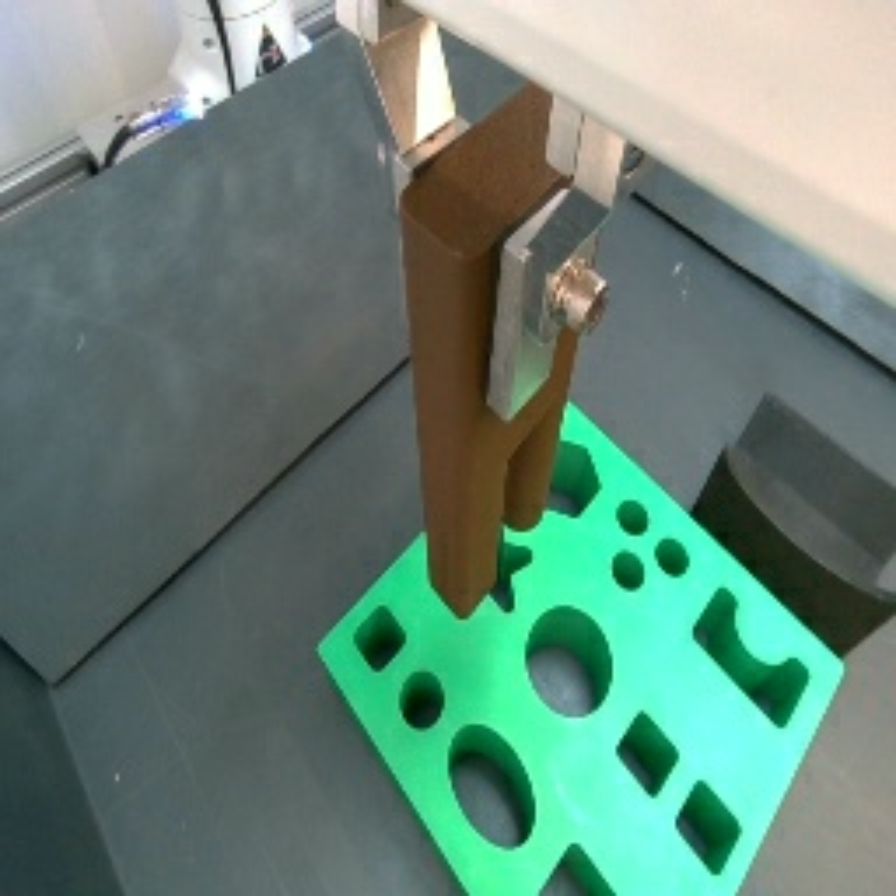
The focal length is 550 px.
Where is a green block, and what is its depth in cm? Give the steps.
Location: (708, 698)
Endpoints: (442, 850), (731, 561)
Apparent size = sqrt((731 - 442)^2 + (850 - 561)^2) = 409 px
True size: about 22.8 cm
Distance = focal length * true size / apparent size = 550 * 22.8 / 409 = 30.7 cm
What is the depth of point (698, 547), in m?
0.36
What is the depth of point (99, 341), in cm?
37.9
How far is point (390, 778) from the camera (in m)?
0.35
